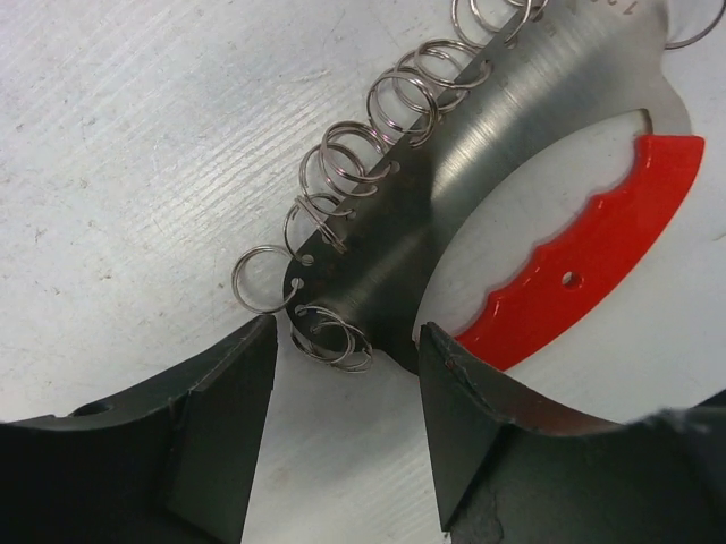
**Lateral shift needed to align the end effector with the red grip in inches? Round it. Answer in JSON. Positive means left.**
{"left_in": -3}

**Determine if the end effector, advanced 1.3 inches along its pointing direction, would still be short of the red grip. Answer in JSON.**
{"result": false}

